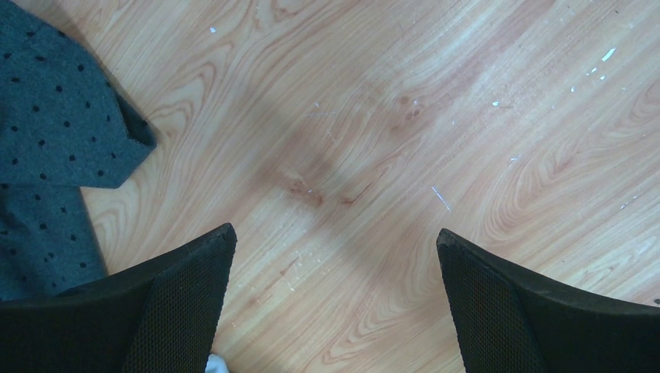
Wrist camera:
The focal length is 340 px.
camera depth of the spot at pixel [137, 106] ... 222 mm
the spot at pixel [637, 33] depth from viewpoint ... 199 mm
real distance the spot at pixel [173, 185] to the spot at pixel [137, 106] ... 57 mm
